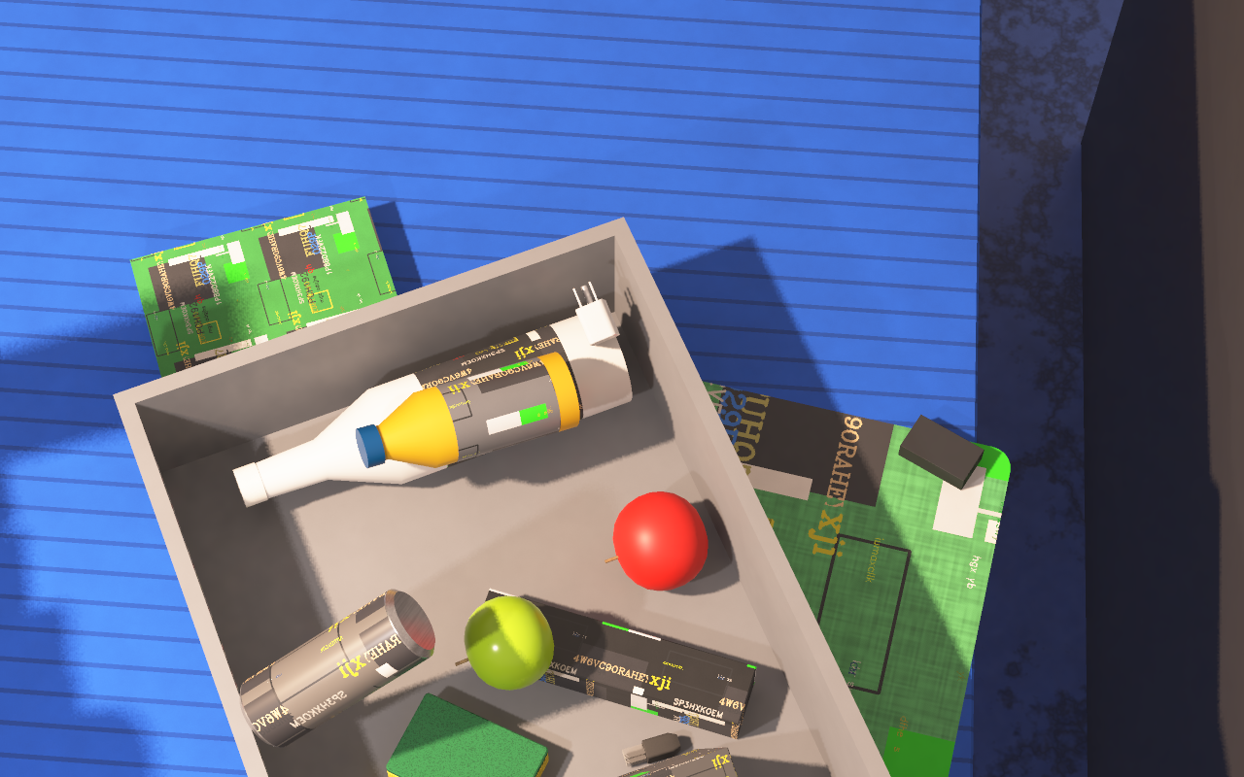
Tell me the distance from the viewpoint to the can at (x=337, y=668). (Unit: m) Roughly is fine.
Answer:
1.7
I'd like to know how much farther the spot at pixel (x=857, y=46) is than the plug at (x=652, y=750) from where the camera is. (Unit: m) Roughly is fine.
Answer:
0.3
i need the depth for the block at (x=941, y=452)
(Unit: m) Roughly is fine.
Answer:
1.9
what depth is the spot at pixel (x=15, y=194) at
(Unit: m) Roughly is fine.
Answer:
2.0
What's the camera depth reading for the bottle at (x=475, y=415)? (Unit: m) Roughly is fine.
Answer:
1.8
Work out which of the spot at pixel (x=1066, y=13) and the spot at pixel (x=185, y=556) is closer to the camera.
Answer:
spot at pixel (x=185, y=556)
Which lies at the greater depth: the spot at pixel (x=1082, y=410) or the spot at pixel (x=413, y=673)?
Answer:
spot at pixel (x=1082, y=410)
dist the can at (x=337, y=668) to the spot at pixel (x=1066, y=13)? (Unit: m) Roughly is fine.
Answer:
1.9
